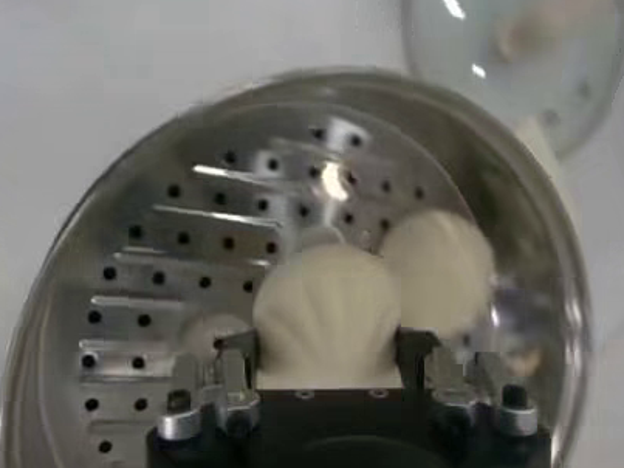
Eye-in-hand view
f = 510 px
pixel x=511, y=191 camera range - 291 millimetres.
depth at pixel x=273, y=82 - 204 millimetres.
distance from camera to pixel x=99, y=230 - 247 millimetres.
